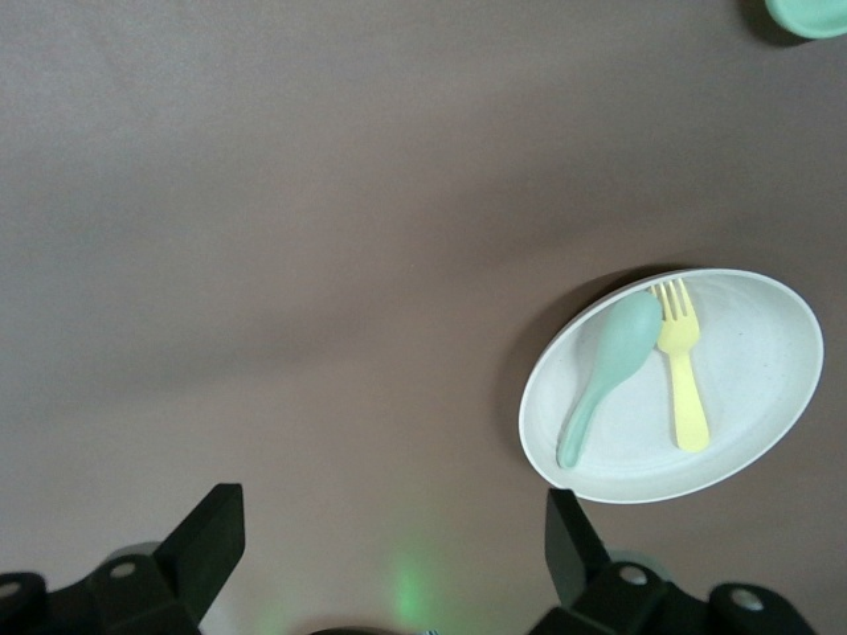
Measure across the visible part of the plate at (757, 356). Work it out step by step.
Physical span ≈ 19.8 cm
Edge pixels: (528, 455), (813, 313)
Span in the image = √((813 − 528)² + (455 − 313)²) = 318 px
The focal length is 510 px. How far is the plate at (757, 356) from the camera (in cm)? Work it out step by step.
Distance from the camera = focal length × physical span / span in the image = 510 × 19.8 / 318 = 31.8 cm
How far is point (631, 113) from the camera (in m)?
0.264
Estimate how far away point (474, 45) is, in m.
0.244
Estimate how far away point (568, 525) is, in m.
0.127
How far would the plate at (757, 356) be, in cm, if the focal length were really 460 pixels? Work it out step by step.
Distance from the camera = focal length × physical span / span in the image = 460 × 19.8 / 318 = 28.6 cm
